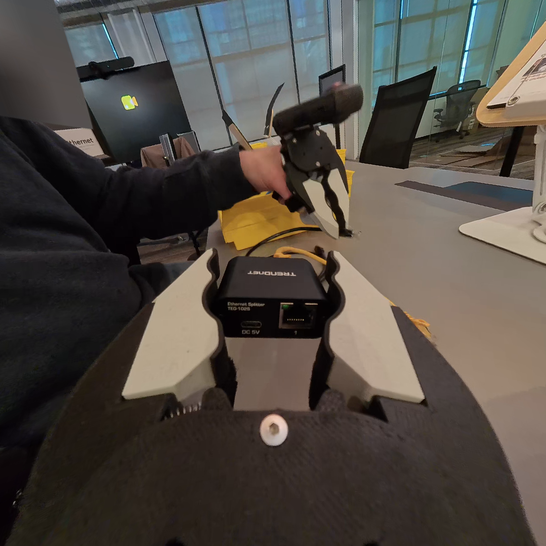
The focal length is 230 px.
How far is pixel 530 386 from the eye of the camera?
0.591ft

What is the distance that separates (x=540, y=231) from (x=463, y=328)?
0.818 ft

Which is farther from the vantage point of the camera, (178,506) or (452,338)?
(452,338)

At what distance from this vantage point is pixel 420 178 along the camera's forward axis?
2.302ft

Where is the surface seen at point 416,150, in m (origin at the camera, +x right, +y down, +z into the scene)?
(2.722, -2.329, 4.338)

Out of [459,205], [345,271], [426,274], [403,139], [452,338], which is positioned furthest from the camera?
[403,139]

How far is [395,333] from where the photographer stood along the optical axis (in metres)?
0.078

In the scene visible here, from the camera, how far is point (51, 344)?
19.6cm

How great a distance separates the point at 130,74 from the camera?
2894mm

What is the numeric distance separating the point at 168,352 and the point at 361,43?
5976mm

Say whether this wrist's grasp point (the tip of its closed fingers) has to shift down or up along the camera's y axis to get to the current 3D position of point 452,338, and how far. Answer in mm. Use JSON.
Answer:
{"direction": "down", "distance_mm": 80}

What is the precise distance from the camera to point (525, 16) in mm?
4095

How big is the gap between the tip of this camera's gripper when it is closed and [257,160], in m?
0.248

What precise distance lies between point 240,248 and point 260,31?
5.471 meters

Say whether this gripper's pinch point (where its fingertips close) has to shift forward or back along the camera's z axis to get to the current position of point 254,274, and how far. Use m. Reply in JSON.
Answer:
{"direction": "back", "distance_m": 0.040}

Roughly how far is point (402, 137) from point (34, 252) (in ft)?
4.921

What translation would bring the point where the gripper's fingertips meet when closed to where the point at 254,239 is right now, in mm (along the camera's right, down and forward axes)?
(-40, -57, 341)

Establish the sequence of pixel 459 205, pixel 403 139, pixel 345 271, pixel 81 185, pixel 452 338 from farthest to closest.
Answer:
pixel 403 139, pixel 459 205, pixel 81 185, pixel 452 338, pixel 345 271

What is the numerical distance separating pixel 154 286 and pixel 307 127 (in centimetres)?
34.6

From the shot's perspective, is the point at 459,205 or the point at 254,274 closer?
the point at 254,274

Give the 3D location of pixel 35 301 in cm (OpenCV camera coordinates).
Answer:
(-20.6, 2.5, 19.8)

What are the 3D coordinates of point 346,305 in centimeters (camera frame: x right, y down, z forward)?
(2.9, 1.3, 9.0)

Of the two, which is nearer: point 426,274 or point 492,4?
point 426,274

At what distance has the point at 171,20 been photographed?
372.0cm

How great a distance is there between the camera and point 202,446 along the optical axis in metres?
0.047

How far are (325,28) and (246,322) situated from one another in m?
6.125

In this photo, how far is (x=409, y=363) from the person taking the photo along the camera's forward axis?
0.068 meters
